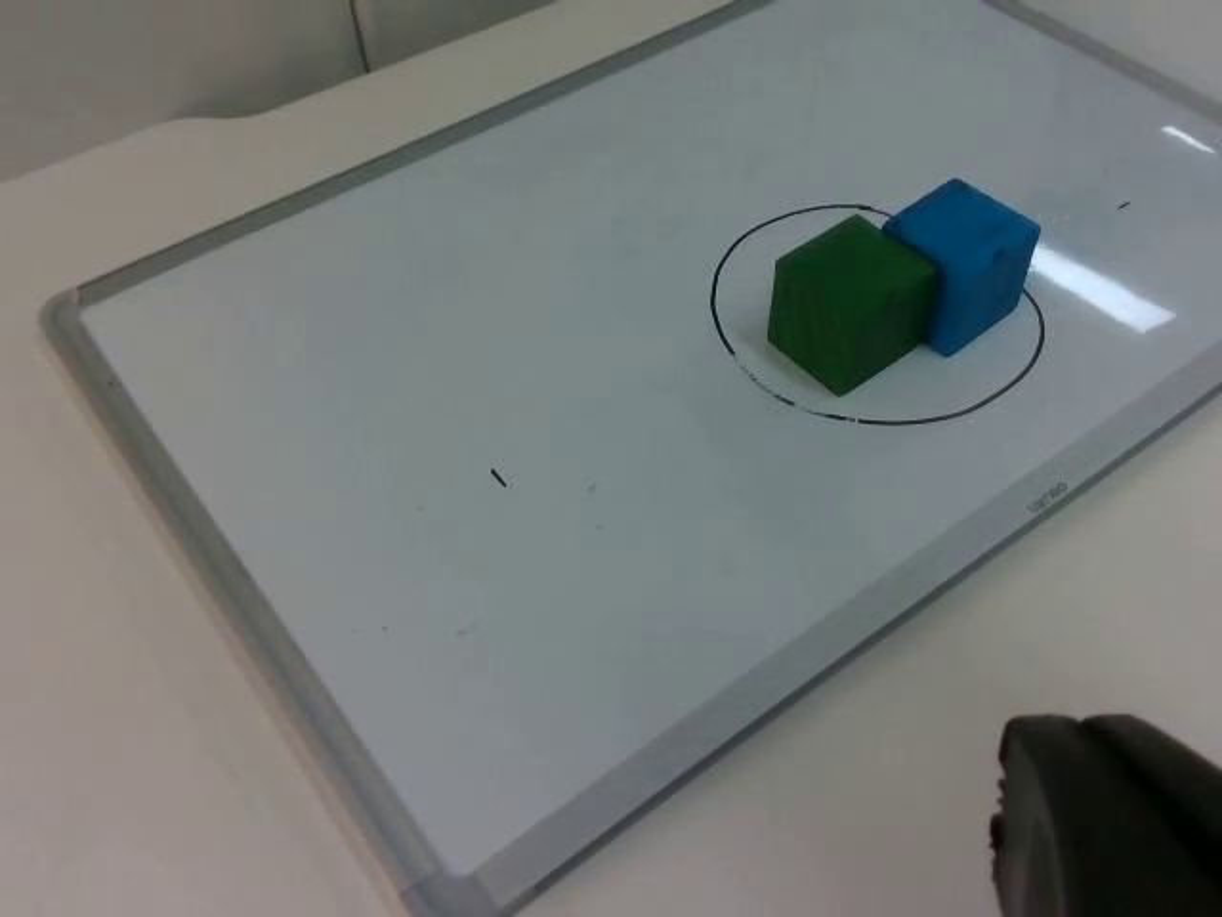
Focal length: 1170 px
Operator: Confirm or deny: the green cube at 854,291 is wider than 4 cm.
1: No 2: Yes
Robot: 2
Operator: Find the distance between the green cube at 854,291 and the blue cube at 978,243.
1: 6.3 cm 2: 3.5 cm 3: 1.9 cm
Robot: 1
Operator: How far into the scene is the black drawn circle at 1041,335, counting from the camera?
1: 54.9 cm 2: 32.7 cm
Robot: 1
